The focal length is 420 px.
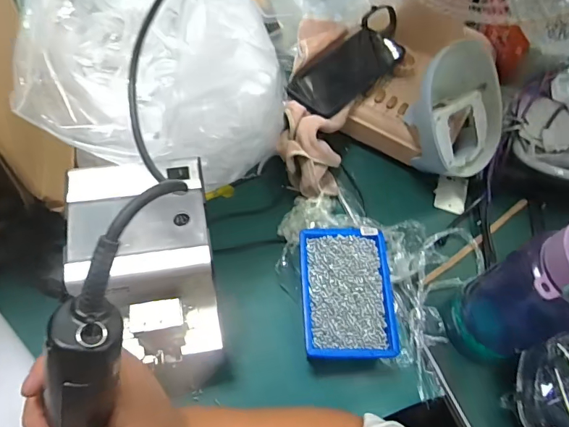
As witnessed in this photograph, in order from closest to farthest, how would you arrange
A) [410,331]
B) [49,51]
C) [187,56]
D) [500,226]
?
1. [187,56]
2. [49,51]
3. [410,331]
4. [500,226]

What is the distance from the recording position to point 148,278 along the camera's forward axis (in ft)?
1.189

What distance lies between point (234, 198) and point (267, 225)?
0.199 ft

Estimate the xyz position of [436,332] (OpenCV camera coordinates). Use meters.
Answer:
(0.178, 0.141, 0.489)

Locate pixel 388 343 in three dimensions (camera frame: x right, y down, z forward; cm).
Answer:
(11.0, 13.9, 43.9)

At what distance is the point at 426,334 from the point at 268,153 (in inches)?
11.84

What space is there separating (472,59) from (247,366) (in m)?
0.457

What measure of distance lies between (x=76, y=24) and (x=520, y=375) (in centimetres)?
59.3

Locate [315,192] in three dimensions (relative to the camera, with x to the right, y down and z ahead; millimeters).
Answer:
(37, -24, 526)

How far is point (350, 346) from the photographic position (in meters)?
0.436

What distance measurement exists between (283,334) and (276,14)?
51.8cm

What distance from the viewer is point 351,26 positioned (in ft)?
2.181

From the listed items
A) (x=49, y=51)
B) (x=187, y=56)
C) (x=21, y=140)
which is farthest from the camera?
(x=21, y=140)

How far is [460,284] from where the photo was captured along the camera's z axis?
512mm

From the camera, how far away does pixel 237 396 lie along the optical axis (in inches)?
17.41

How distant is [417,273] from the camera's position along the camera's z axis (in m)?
0.516

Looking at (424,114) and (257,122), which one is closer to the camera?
(257,122)

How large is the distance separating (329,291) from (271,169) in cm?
19.8

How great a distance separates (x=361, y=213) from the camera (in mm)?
558

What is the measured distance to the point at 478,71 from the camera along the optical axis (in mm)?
560

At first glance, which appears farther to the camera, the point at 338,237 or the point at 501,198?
the point at 501,198

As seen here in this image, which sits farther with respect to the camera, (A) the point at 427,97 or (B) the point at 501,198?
(B) the point at 501,198

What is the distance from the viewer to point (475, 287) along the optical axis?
0.505 m
